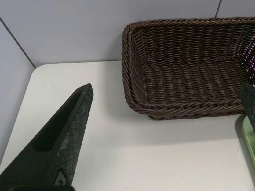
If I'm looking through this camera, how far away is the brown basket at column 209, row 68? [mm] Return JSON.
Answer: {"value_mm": 419}
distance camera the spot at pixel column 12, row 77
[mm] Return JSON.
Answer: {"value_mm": 416}
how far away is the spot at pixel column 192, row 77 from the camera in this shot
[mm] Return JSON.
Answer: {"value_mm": 410}
